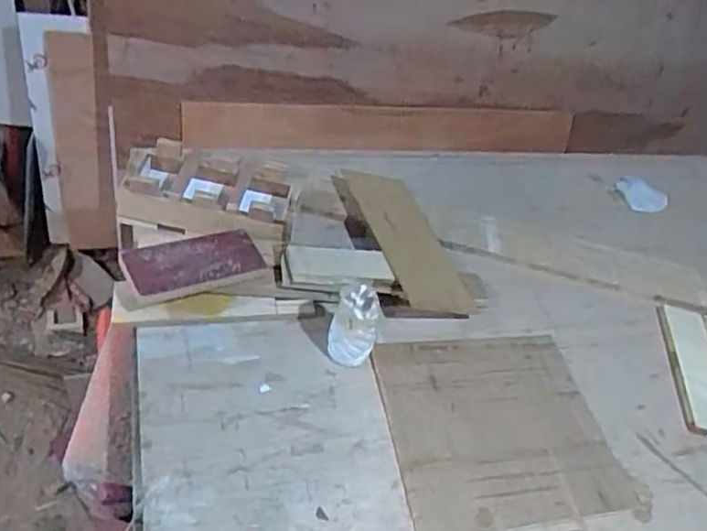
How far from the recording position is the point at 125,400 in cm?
92.0

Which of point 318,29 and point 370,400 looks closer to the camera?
point 370,400

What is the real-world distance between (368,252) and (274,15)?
0.765 m

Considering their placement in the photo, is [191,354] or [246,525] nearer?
[246,525]

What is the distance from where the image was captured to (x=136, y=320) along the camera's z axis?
0.892 m

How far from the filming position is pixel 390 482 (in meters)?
0.796

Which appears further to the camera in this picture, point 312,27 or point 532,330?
point 312,27

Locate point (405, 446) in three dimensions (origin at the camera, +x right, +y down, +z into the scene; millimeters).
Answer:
(69, 237, 832)

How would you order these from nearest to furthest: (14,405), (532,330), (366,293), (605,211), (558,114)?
1. (366,293)
2. (532,330)
3. (605,211)
4. (14,405)
5. (558,114)

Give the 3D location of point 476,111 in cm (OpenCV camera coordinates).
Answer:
(37.3, -46.5, 190.5)

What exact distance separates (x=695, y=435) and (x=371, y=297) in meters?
0.537

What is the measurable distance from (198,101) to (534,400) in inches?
41.17

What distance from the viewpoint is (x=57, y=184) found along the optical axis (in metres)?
1.680

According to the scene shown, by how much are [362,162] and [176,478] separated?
70.3 centimetres

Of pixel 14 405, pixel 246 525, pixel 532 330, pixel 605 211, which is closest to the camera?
pixel 246 525

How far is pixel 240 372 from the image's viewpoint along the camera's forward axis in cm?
87.3

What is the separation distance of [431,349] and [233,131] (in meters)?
0.877

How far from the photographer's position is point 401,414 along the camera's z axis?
2.839 ft

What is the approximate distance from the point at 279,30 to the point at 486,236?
29.02 inches

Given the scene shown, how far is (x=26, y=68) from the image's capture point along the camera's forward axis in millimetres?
1454

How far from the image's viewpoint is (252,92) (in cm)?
155.4

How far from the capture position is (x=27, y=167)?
1.675m

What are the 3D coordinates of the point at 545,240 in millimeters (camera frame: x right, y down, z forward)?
(366, -48, 1195)
